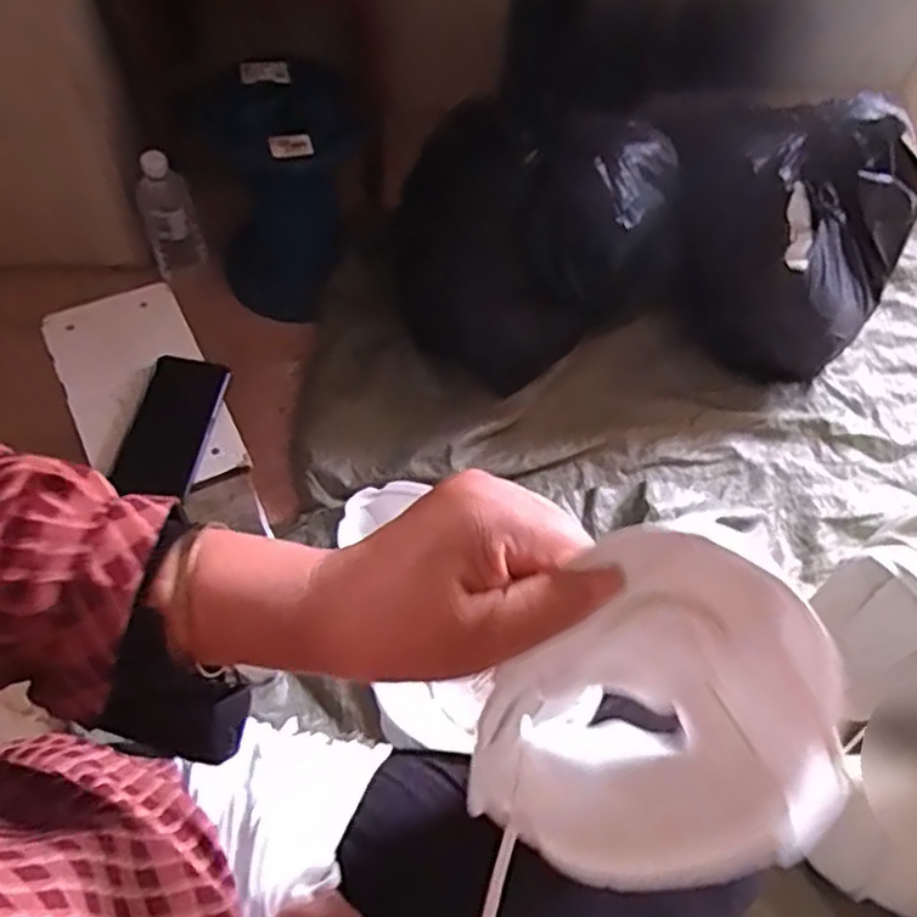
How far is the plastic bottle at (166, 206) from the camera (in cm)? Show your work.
Edges: (147, 150), (185, 270)
Real span ≈ 16.7 cm
Span in pixels = √((185 - 147)² + (270 - 150)²) = 126 px
Focal length ≈ 790 px
Depth = focal length × real span / span in pixels = 790 × 16.7 / 126 = 104.7 cm
